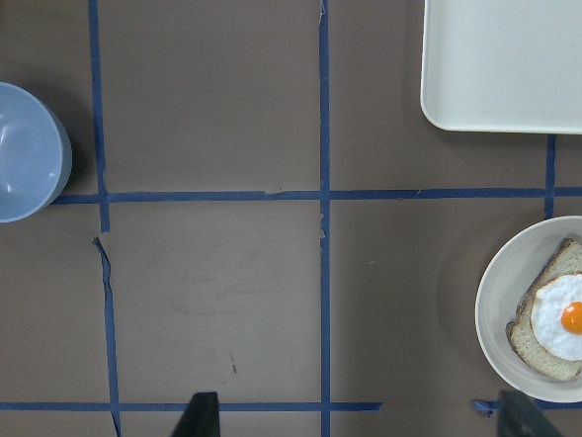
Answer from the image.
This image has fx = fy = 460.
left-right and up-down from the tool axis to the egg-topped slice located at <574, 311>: Right 9.7in, down 2.0in
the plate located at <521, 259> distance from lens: 19.3in
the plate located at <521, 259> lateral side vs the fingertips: Right
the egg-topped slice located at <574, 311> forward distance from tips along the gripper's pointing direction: 12.1in
